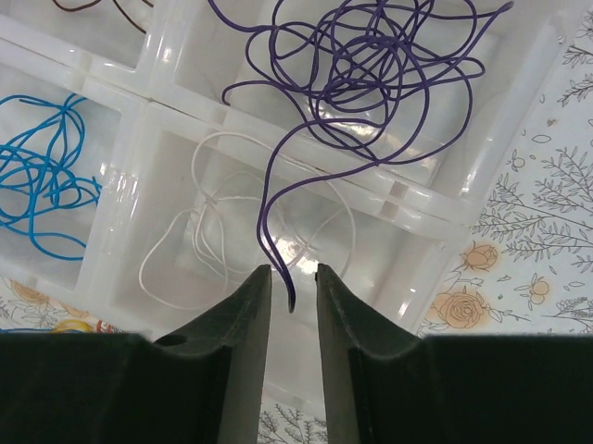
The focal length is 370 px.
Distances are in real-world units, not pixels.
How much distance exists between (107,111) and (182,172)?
3.57 inches

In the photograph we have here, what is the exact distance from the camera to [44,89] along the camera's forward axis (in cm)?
25.0

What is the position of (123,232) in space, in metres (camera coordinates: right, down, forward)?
(-0.089, 0.003, 0.187)

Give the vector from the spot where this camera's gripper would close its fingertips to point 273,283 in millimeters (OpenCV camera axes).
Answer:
(-15, 22, 109)

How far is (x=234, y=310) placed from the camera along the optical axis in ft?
0.310

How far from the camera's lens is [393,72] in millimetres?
222

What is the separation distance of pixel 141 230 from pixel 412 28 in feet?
0.636

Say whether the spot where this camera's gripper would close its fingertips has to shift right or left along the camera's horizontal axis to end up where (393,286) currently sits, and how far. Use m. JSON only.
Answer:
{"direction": "right", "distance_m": 0.061}

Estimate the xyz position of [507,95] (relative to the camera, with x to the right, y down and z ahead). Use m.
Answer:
(0.108, -0.067, 0.185)

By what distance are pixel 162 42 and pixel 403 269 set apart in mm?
178

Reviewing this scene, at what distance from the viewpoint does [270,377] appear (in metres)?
0.194

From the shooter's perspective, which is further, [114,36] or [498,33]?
[114,36]

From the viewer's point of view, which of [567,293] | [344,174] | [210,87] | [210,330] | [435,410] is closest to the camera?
[435,410]

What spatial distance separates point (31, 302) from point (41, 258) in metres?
0.115

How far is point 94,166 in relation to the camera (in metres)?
0.260

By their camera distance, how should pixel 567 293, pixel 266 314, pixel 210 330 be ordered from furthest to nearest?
pixel 567 293 > pixel 266 314 > pixel 210 330

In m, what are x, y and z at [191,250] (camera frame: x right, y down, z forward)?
(-0.076, 0.017, 0.264)

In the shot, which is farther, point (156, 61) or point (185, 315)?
point (185, 315)

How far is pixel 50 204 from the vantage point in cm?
26.0

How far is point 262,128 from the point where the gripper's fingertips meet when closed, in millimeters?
68

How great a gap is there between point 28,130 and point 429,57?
0.261m

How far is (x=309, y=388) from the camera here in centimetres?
19.6

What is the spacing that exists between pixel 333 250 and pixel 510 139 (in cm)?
12.3

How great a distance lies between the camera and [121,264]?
19.4 cm

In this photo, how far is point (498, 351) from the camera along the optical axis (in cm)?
3.3

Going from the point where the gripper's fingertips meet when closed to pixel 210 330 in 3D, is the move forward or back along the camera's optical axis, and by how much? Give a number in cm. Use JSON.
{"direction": "back", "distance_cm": 6.9}

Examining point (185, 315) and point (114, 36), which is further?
point (114, 36)
